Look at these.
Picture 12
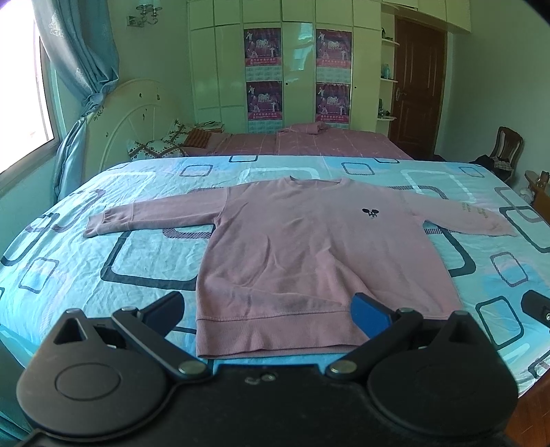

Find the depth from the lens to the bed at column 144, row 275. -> about 1.5ft
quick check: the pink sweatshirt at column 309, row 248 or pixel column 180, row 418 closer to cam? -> pixel column 180, row 418
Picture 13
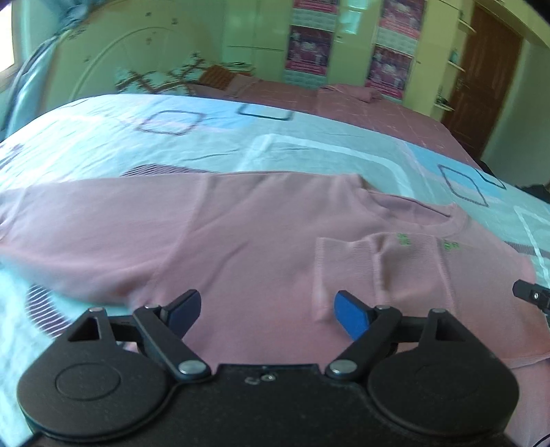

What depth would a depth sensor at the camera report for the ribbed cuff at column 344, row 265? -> about 0.7ft
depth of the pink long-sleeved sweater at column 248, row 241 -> about 0.8ft
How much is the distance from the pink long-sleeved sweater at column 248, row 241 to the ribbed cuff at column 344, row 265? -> about 0.3ft
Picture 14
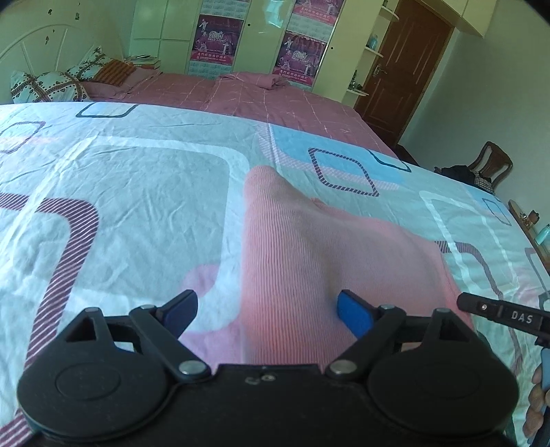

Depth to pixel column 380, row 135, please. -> about 9.9ft
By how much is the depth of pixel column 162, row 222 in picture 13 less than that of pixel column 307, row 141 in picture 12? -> 5.5ft
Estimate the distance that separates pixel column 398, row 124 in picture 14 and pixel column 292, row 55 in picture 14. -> about 6.1ft
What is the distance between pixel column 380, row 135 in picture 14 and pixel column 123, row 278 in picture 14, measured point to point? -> about 11.5ft
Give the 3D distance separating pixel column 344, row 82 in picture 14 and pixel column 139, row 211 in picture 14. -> about 8.3ft
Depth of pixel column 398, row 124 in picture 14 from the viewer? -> about 9.5ft
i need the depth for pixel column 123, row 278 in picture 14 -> about 0.6ft
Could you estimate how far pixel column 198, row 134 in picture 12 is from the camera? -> about 6.7ft
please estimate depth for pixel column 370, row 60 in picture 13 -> about 5.9ft
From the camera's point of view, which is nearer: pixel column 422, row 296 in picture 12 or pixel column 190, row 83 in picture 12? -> pixel column 422, row 296 in picture 12
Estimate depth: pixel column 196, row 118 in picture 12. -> about 8.9ft
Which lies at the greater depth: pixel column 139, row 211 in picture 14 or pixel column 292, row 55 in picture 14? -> pixel column 292, row 55 in picture 14
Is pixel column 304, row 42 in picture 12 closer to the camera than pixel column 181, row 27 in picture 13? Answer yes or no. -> no
